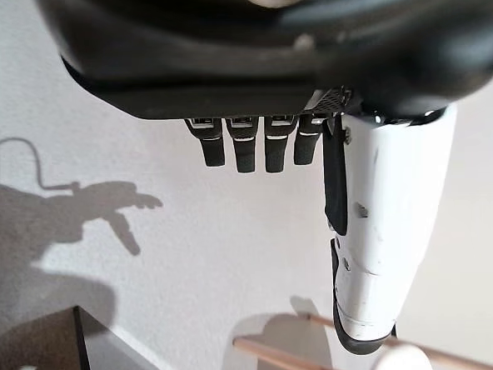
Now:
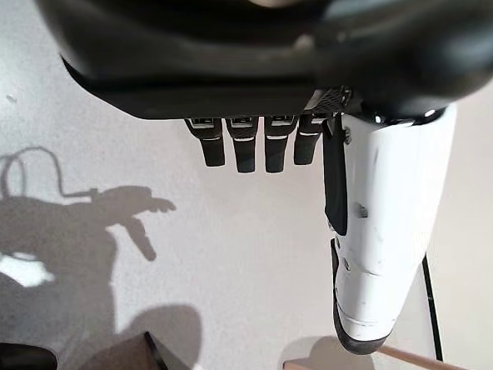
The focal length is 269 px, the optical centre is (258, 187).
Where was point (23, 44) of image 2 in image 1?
out of view
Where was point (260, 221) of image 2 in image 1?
[215, 196]
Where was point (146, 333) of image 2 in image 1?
[76, 307]
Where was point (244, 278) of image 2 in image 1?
[194, 254]
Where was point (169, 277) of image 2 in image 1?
[106, 250]
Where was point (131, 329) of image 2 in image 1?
[58, 302]
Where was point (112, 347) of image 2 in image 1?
[34, 321]
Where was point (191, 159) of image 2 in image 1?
[137, 127]
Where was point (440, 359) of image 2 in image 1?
[395, 337]
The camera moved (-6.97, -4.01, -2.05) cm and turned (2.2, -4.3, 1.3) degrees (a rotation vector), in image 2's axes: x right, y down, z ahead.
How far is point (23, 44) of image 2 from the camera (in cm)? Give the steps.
In image 1: out of view, so can't triangulate
Estimated depth ~ 51.2 cm
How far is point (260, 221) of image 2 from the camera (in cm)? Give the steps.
In image 1: (215, 196)
Lens distortion: small
Without the rotation = (215, 196) rotated by (-2.2, 4.3, -1.3) degrees = (236, 207)
Parallax in x = 236 - 260 = -24 px
Pixels from centre = 236 - 258 = -22 px
Depth = (focal length * move right - pixels from centre * move ahead) / parallax = (269 * (-6.97) - (-22) * (-2.05)) / (-24) = (-1874.93 - 45.1) / (-24) = -1920.03 / (-24) = 80.0 cm
